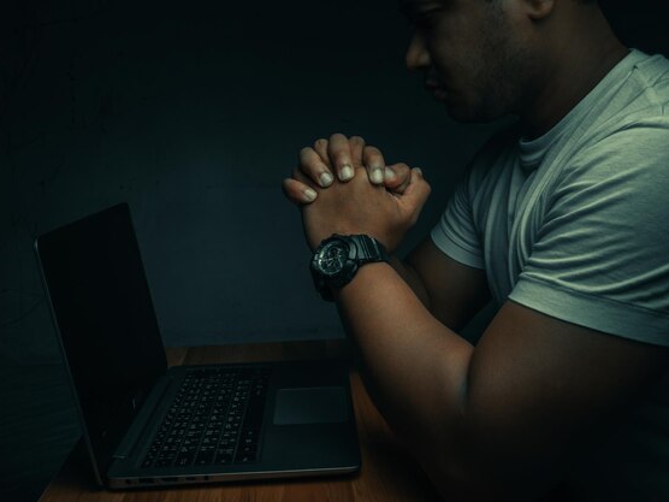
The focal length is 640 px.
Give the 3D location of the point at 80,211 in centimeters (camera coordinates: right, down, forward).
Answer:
(-60, -9, 152)

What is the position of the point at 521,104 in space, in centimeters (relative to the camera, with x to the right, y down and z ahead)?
(28, -22, 96)

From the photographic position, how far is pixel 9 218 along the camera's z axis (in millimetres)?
1507

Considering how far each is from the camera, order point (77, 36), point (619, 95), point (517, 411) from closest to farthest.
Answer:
point (517, 411) < point (619, 95) < point (77, 36)

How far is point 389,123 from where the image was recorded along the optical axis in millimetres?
1516

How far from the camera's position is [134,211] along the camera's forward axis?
5.01ft

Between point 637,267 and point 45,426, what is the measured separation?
1.32m

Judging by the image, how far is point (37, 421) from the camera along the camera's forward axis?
4.80ft

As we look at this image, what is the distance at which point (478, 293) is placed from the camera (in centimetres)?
120

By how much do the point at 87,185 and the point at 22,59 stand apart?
0.31m

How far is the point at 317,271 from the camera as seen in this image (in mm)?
859

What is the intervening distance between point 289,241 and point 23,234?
2.04 feet

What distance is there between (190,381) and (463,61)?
661 mm

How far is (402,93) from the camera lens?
1.50 m

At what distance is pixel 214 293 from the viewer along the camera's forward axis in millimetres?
1575

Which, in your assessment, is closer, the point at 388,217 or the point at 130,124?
the point at 388,217

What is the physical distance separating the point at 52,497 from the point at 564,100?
865 millimetres

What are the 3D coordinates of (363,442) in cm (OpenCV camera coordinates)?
(4, 27, 88)

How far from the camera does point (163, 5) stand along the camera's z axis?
1440mm

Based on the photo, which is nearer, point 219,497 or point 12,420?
point 219,497

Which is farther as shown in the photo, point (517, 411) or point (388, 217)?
point (388, 217)

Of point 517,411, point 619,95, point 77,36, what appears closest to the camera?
point 517,411

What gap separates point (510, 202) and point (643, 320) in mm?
374
